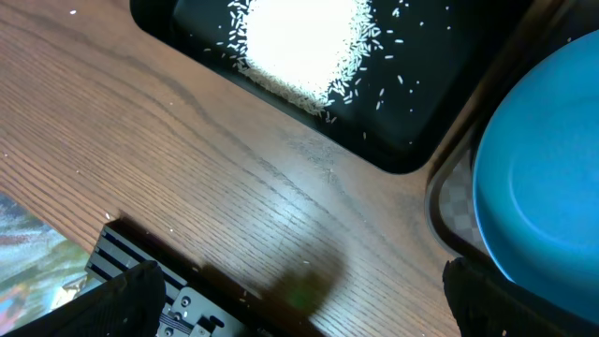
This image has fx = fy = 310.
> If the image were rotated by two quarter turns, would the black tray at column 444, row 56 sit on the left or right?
left
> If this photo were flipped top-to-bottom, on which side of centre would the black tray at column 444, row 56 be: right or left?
right
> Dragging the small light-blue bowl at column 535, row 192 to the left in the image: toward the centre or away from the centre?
toward the centre
